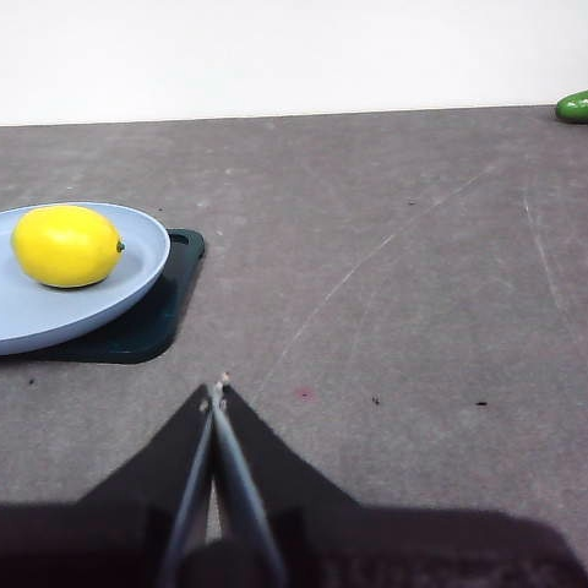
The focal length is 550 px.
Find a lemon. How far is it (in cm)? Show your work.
Pixel: (66, 245)
Edges: (12, 246), (123, 246)
Size in the image = 123 − 12 = 111 px
True size ≈ 7.3 cm
Depth = focal length × true size / size in the image = 550 × 7.3 / 111 = 36.2 cm
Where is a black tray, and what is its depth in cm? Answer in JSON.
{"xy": [140, 333], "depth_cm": 35.2}
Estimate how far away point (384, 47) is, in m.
0.691
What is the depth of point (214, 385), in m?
0.316
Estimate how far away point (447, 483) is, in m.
0.251
